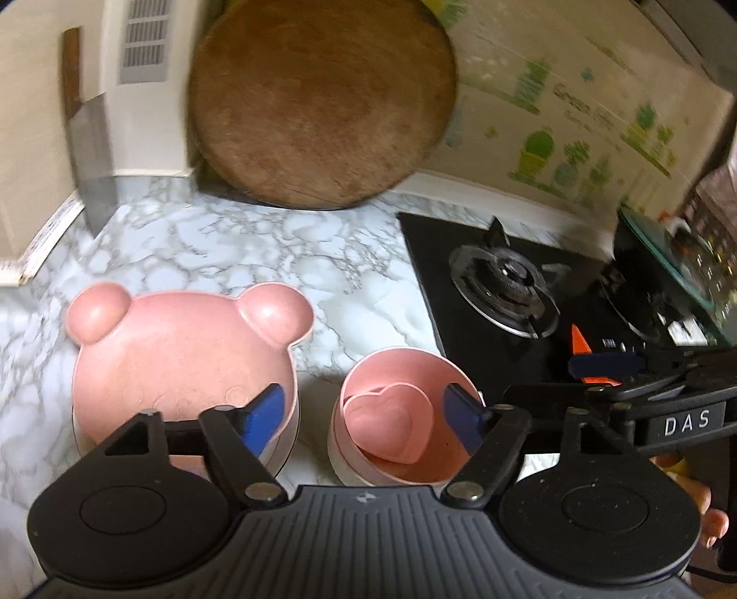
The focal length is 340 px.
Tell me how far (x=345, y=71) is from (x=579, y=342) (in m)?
0.503

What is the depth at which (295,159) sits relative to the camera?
18.65 inches

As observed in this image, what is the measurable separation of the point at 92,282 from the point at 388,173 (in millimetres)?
467

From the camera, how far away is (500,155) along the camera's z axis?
0.646 meters

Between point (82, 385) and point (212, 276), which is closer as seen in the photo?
point (82, 385)

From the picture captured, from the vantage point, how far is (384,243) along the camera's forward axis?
54.1 cm

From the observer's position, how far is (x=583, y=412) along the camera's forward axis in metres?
0.088

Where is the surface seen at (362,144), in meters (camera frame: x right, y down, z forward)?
(-0.003, -0.243, 0.478)

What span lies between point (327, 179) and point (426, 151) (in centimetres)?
16.5

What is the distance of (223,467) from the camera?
0.220 ft

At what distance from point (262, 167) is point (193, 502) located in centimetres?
49.9

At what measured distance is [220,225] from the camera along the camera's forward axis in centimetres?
47.2

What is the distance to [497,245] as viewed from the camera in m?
0.559

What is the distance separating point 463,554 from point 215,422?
7.3cm

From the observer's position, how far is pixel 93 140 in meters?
0.323

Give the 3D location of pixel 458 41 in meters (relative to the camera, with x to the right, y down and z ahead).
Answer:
(0.166, -0.471, 0.463)

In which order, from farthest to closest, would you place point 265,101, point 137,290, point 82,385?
point 265,101 > point 137,290 > point 82,385

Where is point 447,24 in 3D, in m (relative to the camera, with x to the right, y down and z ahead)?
(0.144, -0.491, 0.437)

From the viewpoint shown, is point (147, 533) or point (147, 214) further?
point (147, 214)

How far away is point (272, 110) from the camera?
0.404 meters

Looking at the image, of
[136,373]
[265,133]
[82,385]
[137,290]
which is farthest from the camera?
[265,133]

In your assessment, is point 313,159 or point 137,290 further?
point 313,159

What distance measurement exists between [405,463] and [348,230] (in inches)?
15.20
